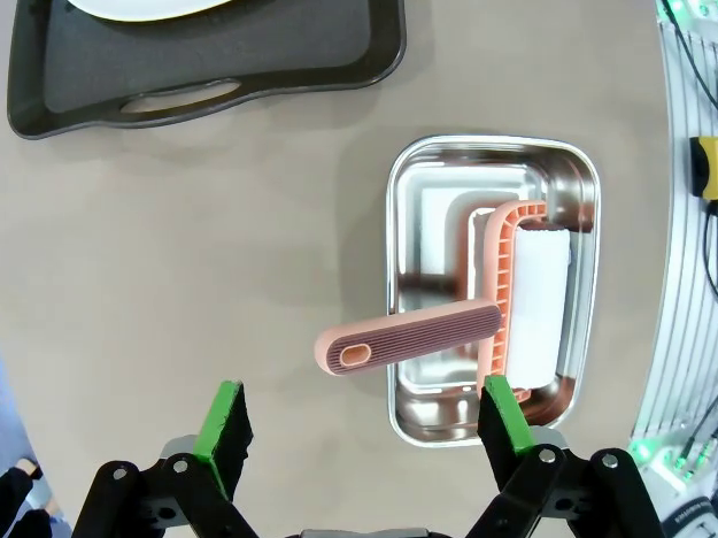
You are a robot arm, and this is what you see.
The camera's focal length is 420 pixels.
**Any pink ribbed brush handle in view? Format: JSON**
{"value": true}

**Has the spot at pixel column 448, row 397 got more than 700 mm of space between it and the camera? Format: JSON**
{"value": false}

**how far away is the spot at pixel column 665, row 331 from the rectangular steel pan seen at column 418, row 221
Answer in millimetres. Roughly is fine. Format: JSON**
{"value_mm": 440}

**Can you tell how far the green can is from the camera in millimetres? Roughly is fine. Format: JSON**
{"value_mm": null}

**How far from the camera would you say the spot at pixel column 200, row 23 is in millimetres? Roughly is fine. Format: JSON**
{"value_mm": 233}

